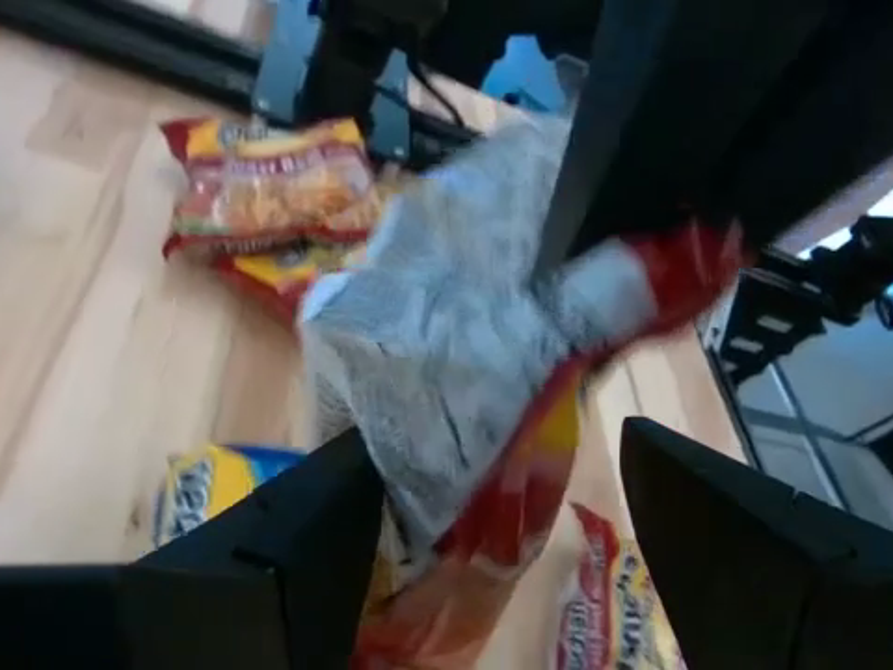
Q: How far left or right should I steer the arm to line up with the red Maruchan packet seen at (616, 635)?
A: The left/right displacement of the red Maruchan packet seen at (616, 635) relative to the tool tip is 6.9 centimeters to the right.
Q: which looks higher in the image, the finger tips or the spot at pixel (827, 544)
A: The finger tips are higher in the image.
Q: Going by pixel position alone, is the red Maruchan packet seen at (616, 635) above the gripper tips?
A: No.
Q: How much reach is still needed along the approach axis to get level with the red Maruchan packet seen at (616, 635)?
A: Counting only the direction the gripper points, the red Maruchan packet seen at (616, 635) is ahead of the jaw tips by 12.2 centimeters.
